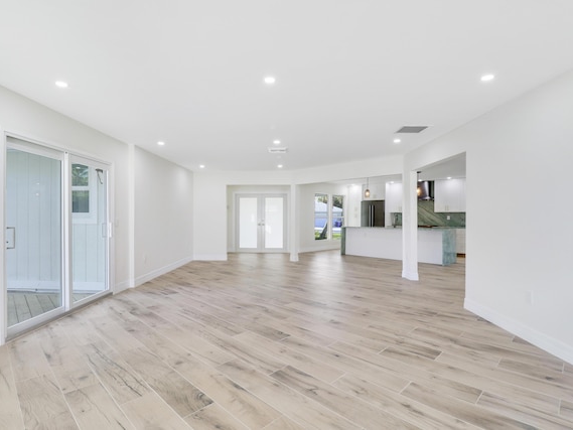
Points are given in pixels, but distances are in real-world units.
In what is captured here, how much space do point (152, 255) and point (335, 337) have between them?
13.8 feet

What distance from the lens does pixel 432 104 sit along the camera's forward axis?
131 inches

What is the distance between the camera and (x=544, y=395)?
212 centimetres

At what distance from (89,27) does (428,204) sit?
10046 millimetres

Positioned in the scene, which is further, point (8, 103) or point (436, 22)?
point (8, 103)

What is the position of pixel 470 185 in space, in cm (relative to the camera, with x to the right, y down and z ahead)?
(238, -38, 391)

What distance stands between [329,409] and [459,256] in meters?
8.78

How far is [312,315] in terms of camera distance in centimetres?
372

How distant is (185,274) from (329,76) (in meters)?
5.09

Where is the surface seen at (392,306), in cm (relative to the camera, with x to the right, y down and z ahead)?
(146, 127, 415)

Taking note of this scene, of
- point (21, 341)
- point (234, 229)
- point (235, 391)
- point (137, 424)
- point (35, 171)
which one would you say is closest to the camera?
point (137, 424)

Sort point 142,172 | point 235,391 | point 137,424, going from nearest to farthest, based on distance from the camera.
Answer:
point 137,424, point 235,391, point 142,172

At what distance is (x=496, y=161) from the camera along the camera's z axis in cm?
344

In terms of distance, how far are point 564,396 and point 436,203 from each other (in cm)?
810

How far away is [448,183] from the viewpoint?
9339mm

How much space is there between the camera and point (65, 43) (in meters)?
2.06

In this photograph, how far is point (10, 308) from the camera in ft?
10.1

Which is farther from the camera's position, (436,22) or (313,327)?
(313,327)

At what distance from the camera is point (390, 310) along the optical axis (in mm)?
3964

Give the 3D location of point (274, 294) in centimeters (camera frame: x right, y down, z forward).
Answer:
(-20, 129, 474)

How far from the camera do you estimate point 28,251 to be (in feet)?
10.9

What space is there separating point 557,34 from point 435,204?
803 cm
